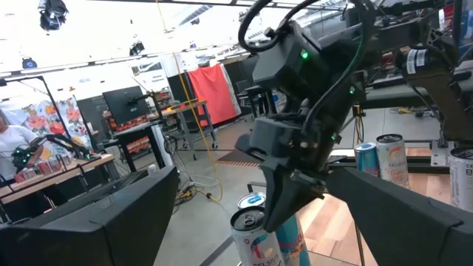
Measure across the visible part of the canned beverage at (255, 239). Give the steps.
True size: about 5.3 cm
Opposite edges: (237, 246), (274, 233)
Size in pixels = sqrt((274 - 237)^2 + (246 - 233)^2) = 39 px
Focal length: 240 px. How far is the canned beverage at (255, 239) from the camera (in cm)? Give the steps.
Depth = focal length * true size / size in pixels = 240 * 5.3 / 39 = 32.6 cm
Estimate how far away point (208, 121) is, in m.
4.86
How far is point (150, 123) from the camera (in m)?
3.20
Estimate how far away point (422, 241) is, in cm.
6.6
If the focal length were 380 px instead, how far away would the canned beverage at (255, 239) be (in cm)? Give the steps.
Depth = focal length * true size / size in pixels = 380 * 5.3 / 39 = 51.6 cm
